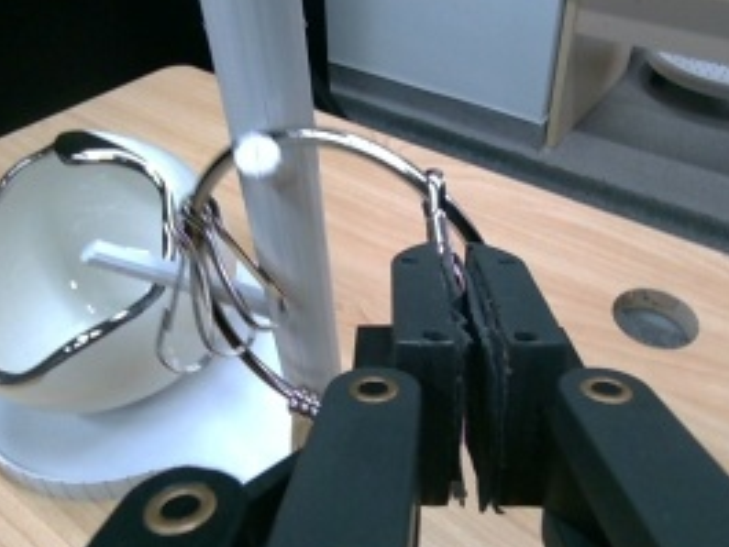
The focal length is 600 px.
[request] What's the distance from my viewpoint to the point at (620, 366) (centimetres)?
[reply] 32.4 centimetres
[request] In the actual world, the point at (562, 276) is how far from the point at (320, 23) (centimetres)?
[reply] 158.3 centimetres
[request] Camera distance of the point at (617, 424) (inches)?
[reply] 2.4 inches
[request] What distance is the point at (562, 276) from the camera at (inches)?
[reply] 15.0 inches
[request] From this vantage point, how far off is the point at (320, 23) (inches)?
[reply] 69.1 inches
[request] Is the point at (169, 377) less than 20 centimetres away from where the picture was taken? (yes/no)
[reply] no
